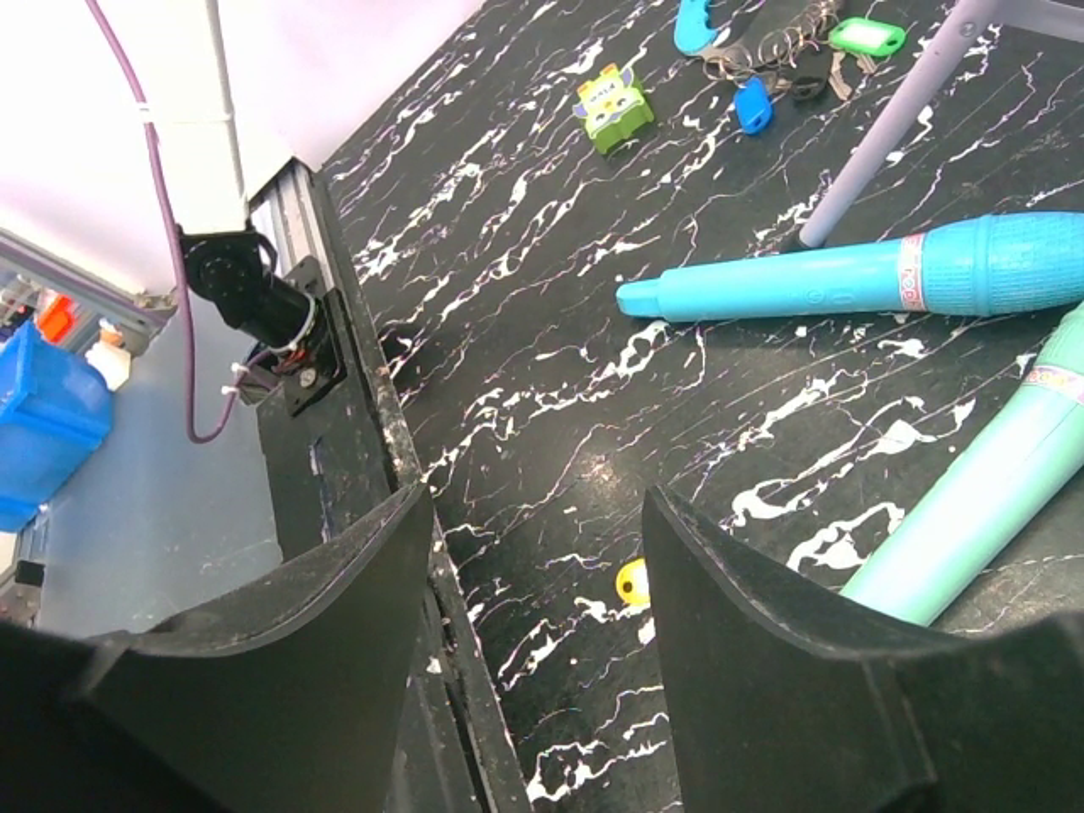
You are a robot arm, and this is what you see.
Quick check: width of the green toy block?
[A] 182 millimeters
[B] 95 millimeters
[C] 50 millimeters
C
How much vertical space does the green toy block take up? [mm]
19 millimeters
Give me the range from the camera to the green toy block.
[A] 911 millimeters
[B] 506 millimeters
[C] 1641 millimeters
B
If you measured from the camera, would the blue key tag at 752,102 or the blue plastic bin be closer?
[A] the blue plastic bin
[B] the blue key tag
B
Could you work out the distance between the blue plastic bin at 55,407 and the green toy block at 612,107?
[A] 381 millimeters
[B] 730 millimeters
B
